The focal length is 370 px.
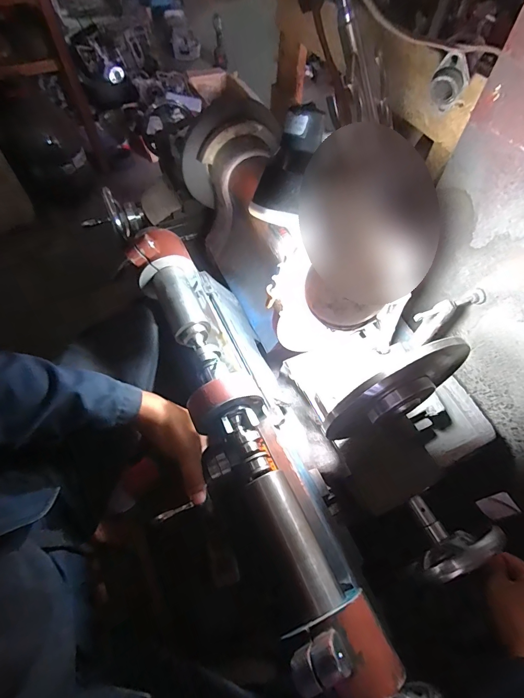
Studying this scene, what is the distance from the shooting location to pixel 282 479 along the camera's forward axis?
1.198 feet

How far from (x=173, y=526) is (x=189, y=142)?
0.76m

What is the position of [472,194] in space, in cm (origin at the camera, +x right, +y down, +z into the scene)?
(31.0, -22.9, 54.5)

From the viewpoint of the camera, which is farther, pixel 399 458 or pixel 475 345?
pixel 475 345

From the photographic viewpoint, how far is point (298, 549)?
0.33 m

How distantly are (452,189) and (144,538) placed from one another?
880mm

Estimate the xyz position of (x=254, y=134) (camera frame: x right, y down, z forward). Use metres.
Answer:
(-0.013, -0.354, 0.610)

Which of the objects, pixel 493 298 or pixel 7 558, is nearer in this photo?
pixel 7 558

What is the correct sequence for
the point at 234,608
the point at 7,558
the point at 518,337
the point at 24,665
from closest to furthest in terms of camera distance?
the point at 24,665 < the point at 7,558 < the point at 518,337 < the point at 234,608

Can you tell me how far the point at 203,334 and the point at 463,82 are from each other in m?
0.46

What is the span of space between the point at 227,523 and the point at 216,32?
2.70 meters

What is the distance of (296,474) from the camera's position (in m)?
0.41

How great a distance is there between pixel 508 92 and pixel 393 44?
0.23 metres

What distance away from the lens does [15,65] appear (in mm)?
1404

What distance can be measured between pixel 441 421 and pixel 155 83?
208.4 centimetres

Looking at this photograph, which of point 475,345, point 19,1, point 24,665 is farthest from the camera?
point 19,1

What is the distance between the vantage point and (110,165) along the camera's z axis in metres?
1.90

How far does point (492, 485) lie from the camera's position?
0.72 meters

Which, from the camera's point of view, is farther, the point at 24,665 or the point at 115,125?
the point at 115,125

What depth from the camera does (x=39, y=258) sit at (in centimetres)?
148.4

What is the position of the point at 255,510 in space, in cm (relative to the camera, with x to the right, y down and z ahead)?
(-1.5, 36.6, 83.3)

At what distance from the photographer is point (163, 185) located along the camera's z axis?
31.68 inches

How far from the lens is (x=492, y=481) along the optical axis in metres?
0.72
